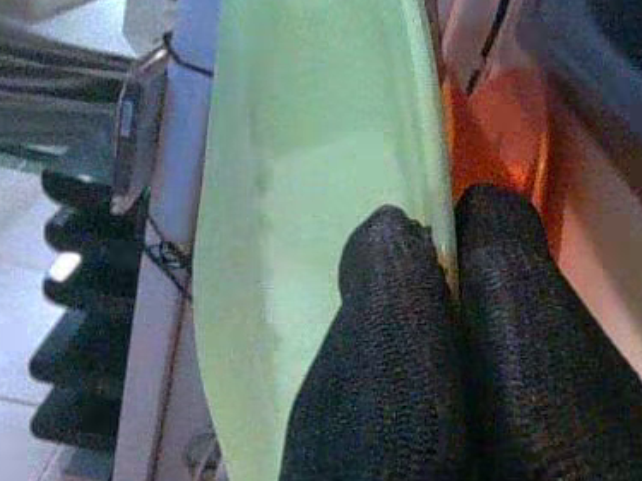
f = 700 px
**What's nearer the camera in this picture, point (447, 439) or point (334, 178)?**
point (447, 439)

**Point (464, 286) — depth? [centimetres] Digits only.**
7.8

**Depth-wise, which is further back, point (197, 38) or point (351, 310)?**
point (197, 38)

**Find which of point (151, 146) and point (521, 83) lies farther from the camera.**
point (151, 146)

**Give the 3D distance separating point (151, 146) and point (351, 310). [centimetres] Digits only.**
49.0

